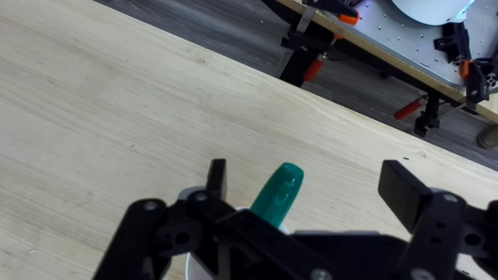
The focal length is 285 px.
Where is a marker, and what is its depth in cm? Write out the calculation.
Location: (277, 195)
Endpoints: (266, 183), (294, 201)
Size in pixels = √((294 − 266)² + (201 − 183)²) = 33 px
True size ≈ 1.9 cm
Depth = focal length × true size ÷ size in pixels = 285 × 1.9 ÷ 33 = 16.4 cm
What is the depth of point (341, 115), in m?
0.339
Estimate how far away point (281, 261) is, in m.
0.073
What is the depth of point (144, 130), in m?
0.284
